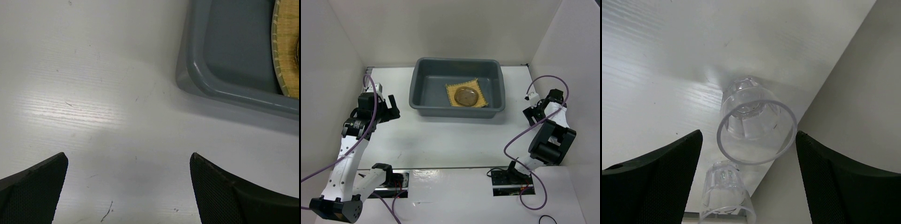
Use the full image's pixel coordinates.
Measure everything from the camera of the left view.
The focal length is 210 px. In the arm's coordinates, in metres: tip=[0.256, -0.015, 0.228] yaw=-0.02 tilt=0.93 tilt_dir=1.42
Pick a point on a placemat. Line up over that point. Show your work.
Placemat: pixel (283, 65)
Spot straight below the gripper: (110, 145)
Error right in the picture ≈ 0.315 m
Error up in the picture ≈ 0.150 m
Picture right, in the arm's axes = (cos(yaw), sin(yaw)) = (cos(-0.02), sin(-0.02)) = (1.000, -0.020)
Picture up, in the arm's axes = (-sin(yaw), cos(yaw)) = (0.020, 1.000)
Move = error right · picture right + error up · picture up = 0.315 · (1.000, -0.020) + 0.150 · (0.020, 1.000) = (0.318, 0.144) m
Goal = tip + move = (0.256, -0.015) + (0.318, 0.144) = (0.574, 0.129) m
Length of the move = √(0.318² + 0.144²) = 0.349 m
Lined up before the move (within 0.02 m)? 0.349 ≥ 0.02, so no
